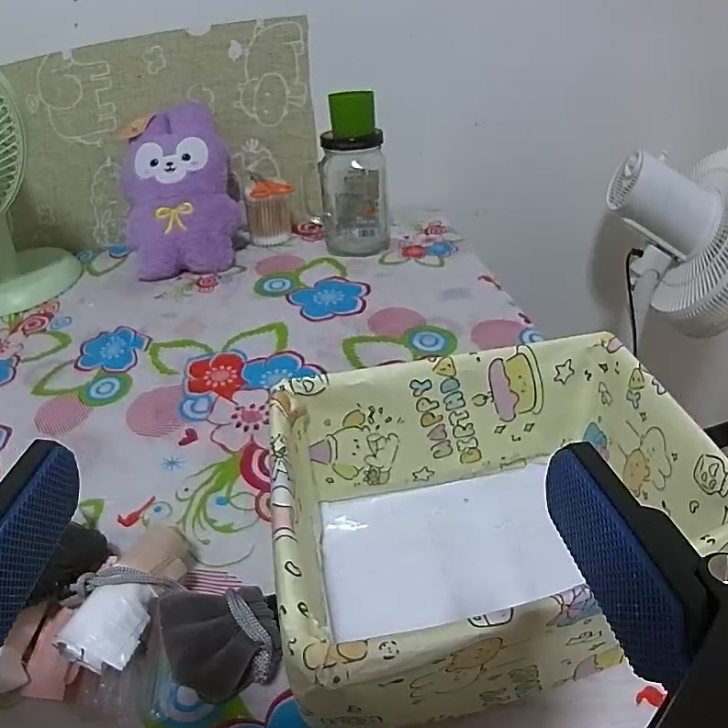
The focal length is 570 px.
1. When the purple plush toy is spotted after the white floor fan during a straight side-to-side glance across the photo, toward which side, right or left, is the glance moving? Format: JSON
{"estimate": "left"}
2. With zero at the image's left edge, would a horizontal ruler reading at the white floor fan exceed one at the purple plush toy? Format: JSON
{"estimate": "yes"}
